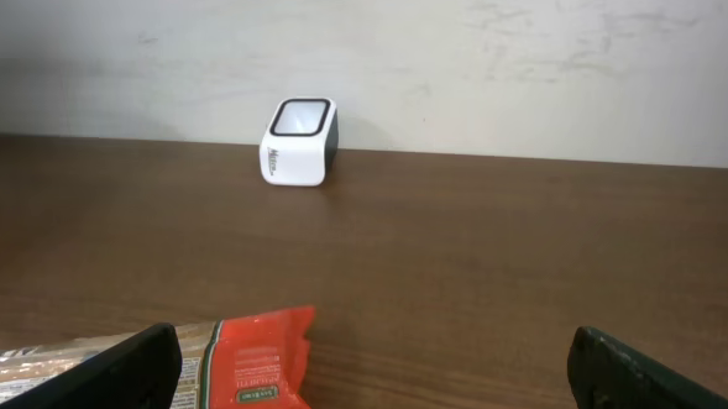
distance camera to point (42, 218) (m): 0.52
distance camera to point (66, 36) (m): 0.70
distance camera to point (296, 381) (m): 0.26
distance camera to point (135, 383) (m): 0.08
